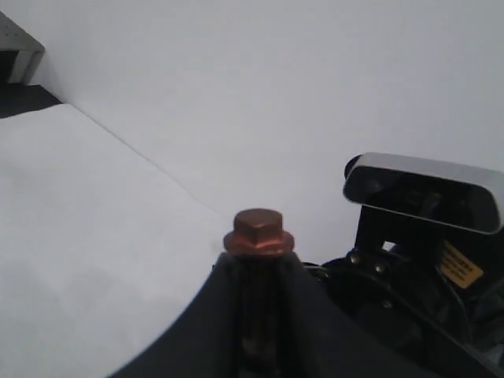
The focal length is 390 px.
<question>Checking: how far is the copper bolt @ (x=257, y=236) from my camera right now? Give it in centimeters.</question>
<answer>10.7 centimeters</answer>
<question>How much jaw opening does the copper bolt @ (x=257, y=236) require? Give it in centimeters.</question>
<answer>1.8 centimeters</answer>
